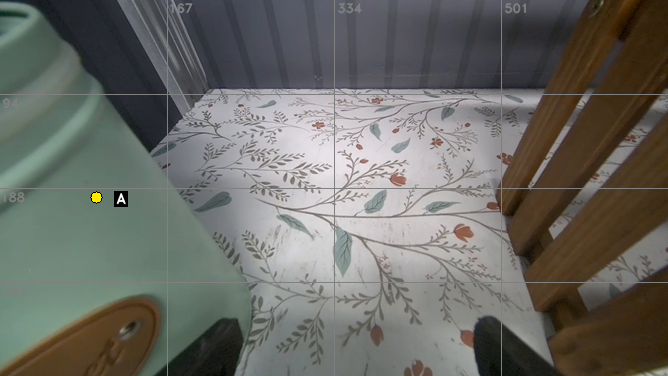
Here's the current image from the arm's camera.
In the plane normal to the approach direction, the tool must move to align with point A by 7.1 centimetres left and 5.5 centimetres up.
